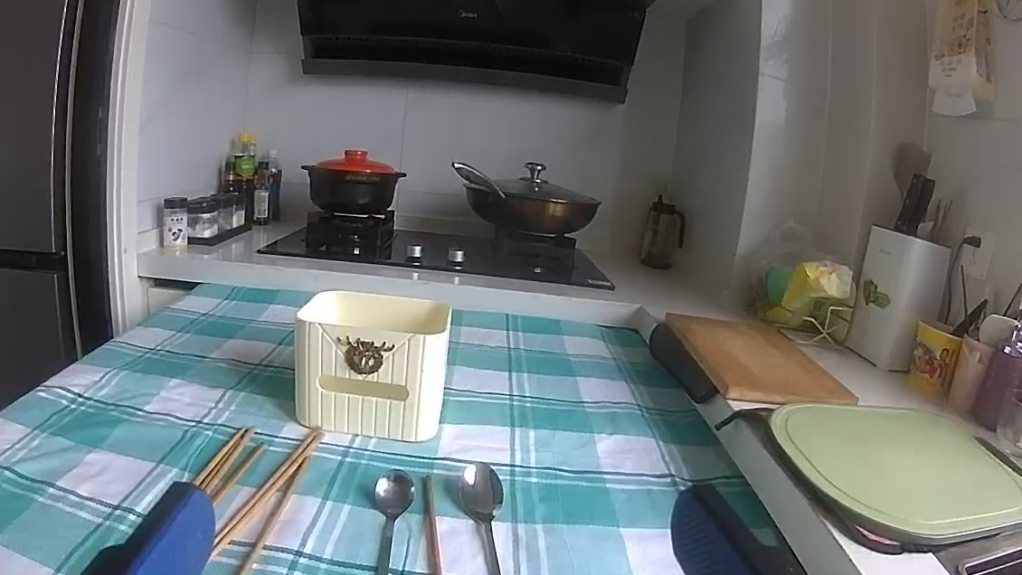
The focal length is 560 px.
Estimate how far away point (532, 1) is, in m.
1.20
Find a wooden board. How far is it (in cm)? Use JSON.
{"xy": [748, 358], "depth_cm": 70.9}
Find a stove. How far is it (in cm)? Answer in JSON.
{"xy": [331, 236], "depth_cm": 125.8}
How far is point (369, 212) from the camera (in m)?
1.29
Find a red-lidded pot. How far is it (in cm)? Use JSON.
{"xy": [351, 183], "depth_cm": 122.7}
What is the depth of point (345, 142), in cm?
152.6
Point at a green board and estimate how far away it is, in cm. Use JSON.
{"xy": [899, 480], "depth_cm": 40.5}
